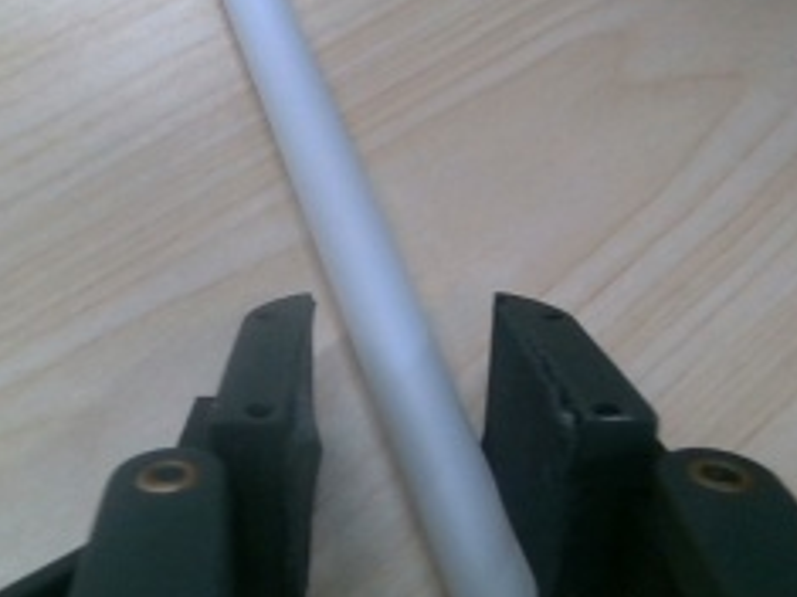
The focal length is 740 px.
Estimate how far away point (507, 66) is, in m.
0.144
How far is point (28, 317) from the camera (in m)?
0.120
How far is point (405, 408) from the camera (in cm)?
11.2
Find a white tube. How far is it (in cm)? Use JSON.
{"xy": [479, 557], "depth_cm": 9.8}
